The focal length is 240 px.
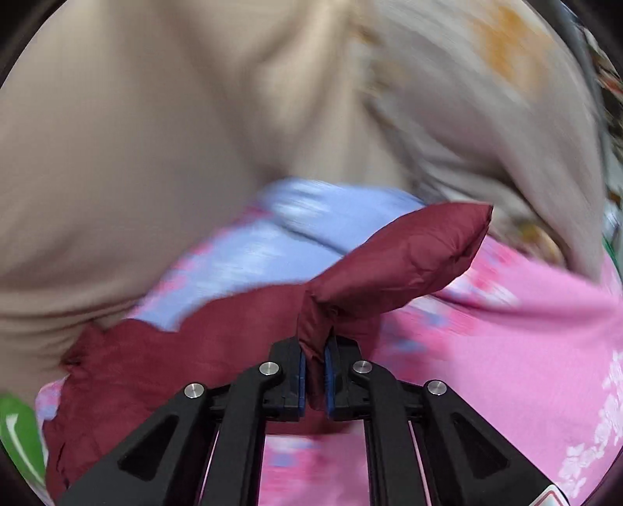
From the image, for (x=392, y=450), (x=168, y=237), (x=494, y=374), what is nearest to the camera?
(x=392, y=450)

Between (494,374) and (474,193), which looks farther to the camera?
(474,193)

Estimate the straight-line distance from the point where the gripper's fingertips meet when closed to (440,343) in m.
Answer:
0.131

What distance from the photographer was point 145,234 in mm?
322

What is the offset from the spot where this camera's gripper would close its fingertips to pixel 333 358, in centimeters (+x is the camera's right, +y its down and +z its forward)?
(0.7, -0.1, -4.6)

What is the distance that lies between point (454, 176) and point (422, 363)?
216 mm

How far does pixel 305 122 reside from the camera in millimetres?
270

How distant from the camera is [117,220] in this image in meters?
0.276

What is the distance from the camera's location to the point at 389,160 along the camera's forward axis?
0.320m

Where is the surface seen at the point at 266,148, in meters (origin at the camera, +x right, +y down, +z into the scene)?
(-0.060, -0.150, 0.290)

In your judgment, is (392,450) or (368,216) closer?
(392,450)

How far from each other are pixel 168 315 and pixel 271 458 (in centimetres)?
25.9

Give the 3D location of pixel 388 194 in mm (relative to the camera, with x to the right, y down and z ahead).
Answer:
(93, -82, 275)

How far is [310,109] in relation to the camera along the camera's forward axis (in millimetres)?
267

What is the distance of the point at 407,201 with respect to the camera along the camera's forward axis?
10.72 inches

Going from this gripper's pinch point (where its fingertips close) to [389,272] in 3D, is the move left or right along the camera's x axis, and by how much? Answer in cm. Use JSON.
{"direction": "right", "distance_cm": 2.5}

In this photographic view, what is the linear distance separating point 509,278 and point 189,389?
0.253 metres

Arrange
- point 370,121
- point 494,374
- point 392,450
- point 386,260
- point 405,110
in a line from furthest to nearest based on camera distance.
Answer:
point 370,121
point 405,110
point 494,374
point 386,260
point 392,450

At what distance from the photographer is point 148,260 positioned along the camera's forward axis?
0.346 m

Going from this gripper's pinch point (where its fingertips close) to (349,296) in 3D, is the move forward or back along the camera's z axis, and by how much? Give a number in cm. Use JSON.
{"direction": "back", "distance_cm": 4.7}

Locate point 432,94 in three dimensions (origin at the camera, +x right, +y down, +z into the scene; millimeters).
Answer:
(132, -184, 193)

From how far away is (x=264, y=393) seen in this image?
0.068 metres

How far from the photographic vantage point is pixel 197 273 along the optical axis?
13.57 inches

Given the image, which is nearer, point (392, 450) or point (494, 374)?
point (392, 450)

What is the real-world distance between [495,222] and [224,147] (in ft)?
1.247

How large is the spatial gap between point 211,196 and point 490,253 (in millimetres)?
395

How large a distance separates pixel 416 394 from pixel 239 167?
383 mm
